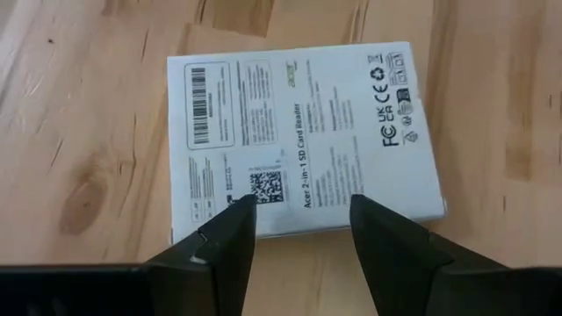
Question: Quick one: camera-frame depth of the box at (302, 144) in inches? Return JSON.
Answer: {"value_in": 5}

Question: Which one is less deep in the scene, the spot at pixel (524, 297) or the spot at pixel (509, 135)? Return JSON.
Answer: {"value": "spot at pixel (524, 297)"}

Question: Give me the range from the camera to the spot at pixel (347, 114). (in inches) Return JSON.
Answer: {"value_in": 5}

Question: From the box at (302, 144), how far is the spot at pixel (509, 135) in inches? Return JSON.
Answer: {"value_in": 4}

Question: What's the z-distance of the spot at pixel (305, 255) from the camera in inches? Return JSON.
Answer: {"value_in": 5}

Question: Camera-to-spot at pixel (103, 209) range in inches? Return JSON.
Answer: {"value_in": 5}

